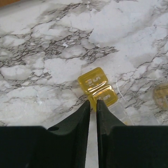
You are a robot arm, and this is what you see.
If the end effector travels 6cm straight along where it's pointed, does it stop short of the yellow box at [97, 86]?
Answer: nope
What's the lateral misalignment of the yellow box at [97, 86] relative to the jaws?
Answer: Measured left/right from the fingertips, the yellow box at [97, 86] sits 0.3cm right.
